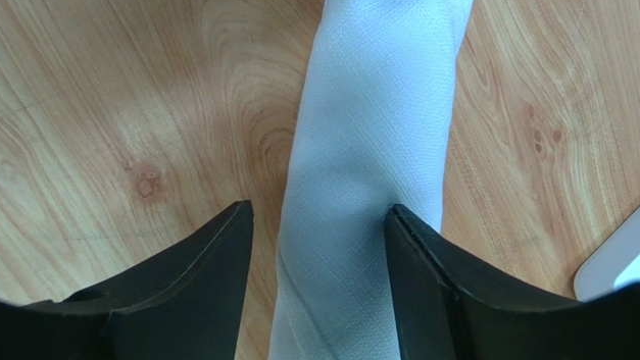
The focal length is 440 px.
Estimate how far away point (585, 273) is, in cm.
20.6
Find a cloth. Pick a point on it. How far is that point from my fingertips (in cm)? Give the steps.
Where the fingertips would meet: pixel (316, 214), depth ≈ 14.9 cm
Cloth: pixel (373, 124), depth ≈ 13.7 cm
Ahead = object depth - fingertip depth = 13.7 - 14.9 = -1.2 cm
Right of the fingertips ≈ 1.8 cm
Down from the fingertips ≈ -2.9 cm
Straight-line distance = sqrt(ahead^2 + right^2 + down^2) = sqrt((-1.2)^2 + 1.8^2 + (-2.9)^2) = 3.6 cm
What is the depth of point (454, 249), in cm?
10.0
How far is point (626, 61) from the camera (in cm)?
20.7
